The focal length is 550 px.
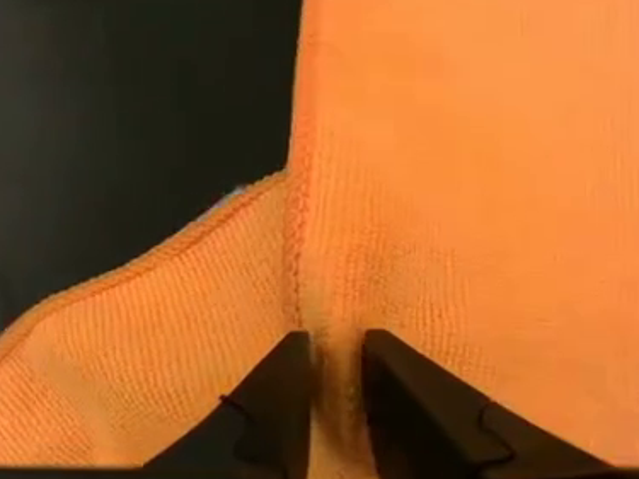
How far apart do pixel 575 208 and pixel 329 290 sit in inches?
2.27

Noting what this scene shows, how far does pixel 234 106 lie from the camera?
0.176 metres

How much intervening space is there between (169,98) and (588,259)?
133 mm

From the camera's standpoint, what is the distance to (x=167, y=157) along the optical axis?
176mm

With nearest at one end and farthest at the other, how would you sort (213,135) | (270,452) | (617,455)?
(270,452)
(617,455)
(213,135)

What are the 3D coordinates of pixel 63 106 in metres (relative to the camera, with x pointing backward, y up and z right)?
(-0.189, 0.046, -0.089)

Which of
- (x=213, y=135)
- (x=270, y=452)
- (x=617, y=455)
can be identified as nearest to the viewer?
(x=270, y=452)

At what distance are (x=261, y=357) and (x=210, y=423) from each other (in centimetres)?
5.8

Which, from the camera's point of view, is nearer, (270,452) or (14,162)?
(270,452)

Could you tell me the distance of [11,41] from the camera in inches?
7.89

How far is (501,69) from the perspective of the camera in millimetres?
136

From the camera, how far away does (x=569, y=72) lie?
13.4cm

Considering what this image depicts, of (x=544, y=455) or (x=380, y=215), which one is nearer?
(x=544, y=455)

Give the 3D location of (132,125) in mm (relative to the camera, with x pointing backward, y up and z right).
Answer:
(-182, 38, -63)

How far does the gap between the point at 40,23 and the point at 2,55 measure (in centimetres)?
1.9

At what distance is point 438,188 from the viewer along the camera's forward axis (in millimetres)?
129

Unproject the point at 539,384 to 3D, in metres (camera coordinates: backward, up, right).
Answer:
(-0.118, -0.030, 0.046)

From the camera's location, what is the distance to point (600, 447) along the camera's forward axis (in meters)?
0.115

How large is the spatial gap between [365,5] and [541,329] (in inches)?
3.42

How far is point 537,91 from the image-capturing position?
0.439 feet

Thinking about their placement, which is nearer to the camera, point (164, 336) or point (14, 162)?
point (164, 336)

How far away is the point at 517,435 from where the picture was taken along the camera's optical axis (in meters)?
0.066

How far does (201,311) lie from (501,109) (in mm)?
85
